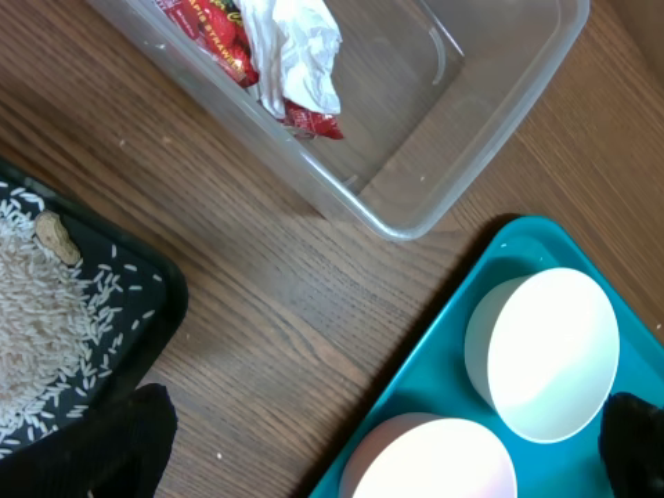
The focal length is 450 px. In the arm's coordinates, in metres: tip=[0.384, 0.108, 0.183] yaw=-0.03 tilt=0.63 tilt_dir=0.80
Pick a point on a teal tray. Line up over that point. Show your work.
Teal tray: pixel (533, 248)
Spot straight below the gripper: (246, 303)
Gap right in the picture ≈ 0.215 m
Gap up in the picture ≈ 0.033 m
Picture right, in the arm's axes = (cos(yaw), sin(yaw)) = (cos(-0.03), sin(-0.03)) = (1.000, -0.030)
Picture up, in the arm's axes = (-sin(yaw), cos(yaw)) = (0.030, 1.000)
Move = gap right × picture right + gap up × picture up = 0.215 × (1.000, -0.030) + 0.033 × (0.030, 1.000) = (0.216, 0.027) m
Target = tip + move = (0.384, 0.108) + (0.216, 0.027) = (0.600, 0.135) m
Length of the move = √(0.216² + 0.027²) = 0.218 m
Lined up already (within 0.02 m)? 0.218 ≥ 0.02, so no
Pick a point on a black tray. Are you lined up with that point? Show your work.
Black tray: pixel (93, 233)
Spot straight below the gripper: (246, 303)
Gap right in the picture ≈ -0.076 m
Gap up in the picture ≈ 0.040 m
Picture right, in the arm's axes = (cos(yaw), sin(yaw)) = (cos(-0.03), sin(-0.03)) = (1.000, -0.030)
Picture up, in the arm's axes = (-sin(yaw), cos(yaw)) = (0.030, 1.000)
Move = gap right × picture right + gap up × picture up = -0.076 × (1.000, -0.030) + 0.040 × (0.030, 1.000) = (-0.075, 0.042) m
Target = tip + move = (0.384, 0.108) + (-0.075, 0.042) = (0.309, 0.150) m
Length of the move = √((-0.075)² + 0.042²) = 0.086 m
Lined up (within 0.02 m)? 0.086 ≥ 0.02, so no
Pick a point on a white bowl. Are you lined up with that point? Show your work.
White bowl: pixel (542, 343)
Spot straight below the gripper: (246, 303)
Gap right in the picture ≈ 0.216 m
Gap up in the picture ≈ -0.040 m
Picture right, in the arm's axes = (cos(yaw), sin(yaw)) = (cos(-0.03), sin(-0.03)) = (1.000, -0.030)
Picture up, in the arm's axes = (-sin(yaw), cos(yaw)) = (0.030, 1.000)
Move = gap right × picture right + gap up × picture up = 0.216 × (1.000, -0.030) + (-0.040) × (0.030, 1.000) = (0.215, -0.046) m
Target = tip + move = (0.384, 0.108) + (0.215, -0.046) = (0.599, 0.062) m
Length of the move = √(0.215² + (-0.046)²) = 0.220 m
Lined up (within 0.02 m)? 0.220 ≥ 0.02, so no
